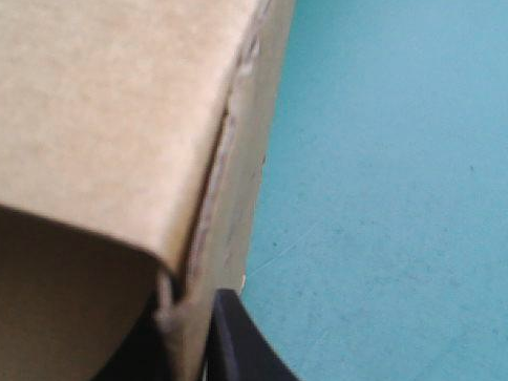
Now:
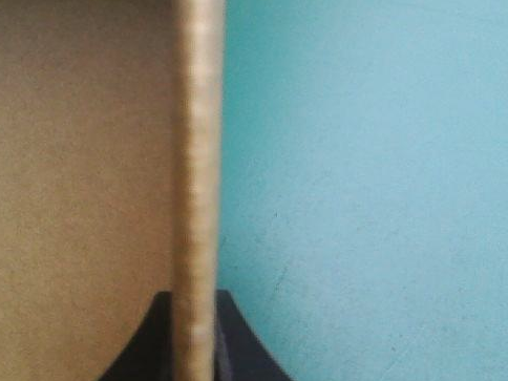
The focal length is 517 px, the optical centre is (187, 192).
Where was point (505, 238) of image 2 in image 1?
[416, 147]
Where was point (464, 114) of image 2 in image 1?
[393, 26]
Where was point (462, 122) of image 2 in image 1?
[390, 32]
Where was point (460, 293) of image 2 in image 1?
[355, 194]
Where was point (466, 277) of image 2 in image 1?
[365, 179]
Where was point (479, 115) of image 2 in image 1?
[408, 30]
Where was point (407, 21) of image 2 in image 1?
out of view
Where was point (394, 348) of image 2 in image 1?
[267, 241]
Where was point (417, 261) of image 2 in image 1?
[313, 156]
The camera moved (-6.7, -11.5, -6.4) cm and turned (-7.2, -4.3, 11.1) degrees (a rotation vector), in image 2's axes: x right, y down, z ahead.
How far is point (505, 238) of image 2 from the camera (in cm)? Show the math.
Match in image 1: (416, 147)
Lens distortion: small
Corrected for the turn = (416, 147) rotated by (7.2, 4.3, -11.1) degrees = (450, 28)
Parallax in y = 28 - 238 = -210 px
Pixels from centre = 28 - 192 = -164 px
Depth = (focal length · move down - pixels from centre · move ahead) / parallax = (517 · (-11.5) - (-164) · (-6.4)) / (-210) = (-5945.5 - 1049.6) / (-210) = -6995.1 / (-210) = 33.3 cm
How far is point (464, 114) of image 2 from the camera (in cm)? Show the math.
Match in image 1: (393, 26)
Lens distortion: small
Corrected for the turn = (393, 26) rotated by (7.2, 4.3, -11.1) degrees = (406, -100)
Parallax in y = -100 - 114 = -214 px
Pixels from centre = -100 - 192 = -292 px
Depth = (focal length · move down - pixels from centre · move ahead) / parallax = (517 · (-11.5) - (-292) · (-6.4)) / (-214) = (-5945.5 - 1868.8) / (-214) = -7814.3 / (-214) = 36.5 cm
